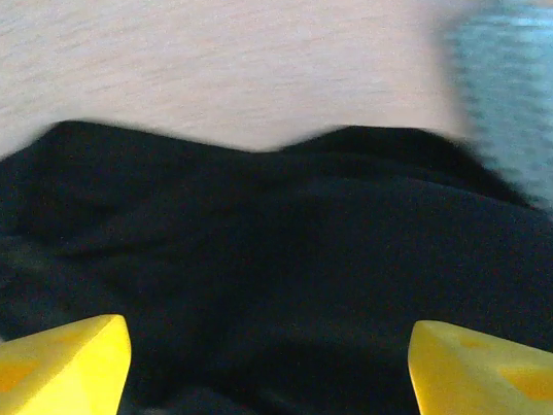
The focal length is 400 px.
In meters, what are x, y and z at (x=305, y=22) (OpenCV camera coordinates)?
(0.024, -0.157, 0.334)

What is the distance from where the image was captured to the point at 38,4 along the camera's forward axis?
243 mm

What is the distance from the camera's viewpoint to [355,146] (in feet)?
1.02

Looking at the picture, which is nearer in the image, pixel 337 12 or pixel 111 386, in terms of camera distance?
pixel 111 386

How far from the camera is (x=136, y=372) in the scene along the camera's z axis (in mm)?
218

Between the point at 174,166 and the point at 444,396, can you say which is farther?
the point at 174,166

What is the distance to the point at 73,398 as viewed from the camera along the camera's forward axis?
0.229 feet

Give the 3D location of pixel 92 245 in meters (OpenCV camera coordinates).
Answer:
(-0.108, 0.022, 0.231)

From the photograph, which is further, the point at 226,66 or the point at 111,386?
the point at 226,66

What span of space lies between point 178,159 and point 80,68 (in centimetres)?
8.4

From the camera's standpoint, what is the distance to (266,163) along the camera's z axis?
28.3 centimetres

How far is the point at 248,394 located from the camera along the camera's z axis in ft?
0.69

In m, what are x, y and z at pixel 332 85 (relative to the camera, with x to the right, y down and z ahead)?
(0.046, -0.102, 0.334)

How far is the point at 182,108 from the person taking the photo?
273 millimetres

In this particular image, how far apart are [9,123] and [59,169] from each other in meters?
0.04

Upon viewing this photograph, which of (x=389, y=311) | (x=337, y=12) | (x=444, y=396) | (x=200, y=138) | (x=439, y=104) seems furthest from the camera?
(x=439, y=104)

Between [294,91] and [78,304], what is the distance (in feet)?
0.70

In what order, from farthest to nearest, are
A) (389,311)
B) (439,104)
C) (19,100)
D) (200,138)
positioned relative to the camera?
(439,104) → (200,138) → (19,100) → (389,311)

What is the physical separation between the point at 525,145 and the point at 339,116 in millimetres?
164

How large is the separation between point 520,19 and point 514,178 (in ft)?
0.44

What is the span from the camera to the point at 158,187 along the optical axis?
0.26 metres

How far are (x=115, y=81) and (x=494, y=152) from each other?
331 mm

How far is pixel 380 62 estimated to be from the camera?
36.3 centimetres
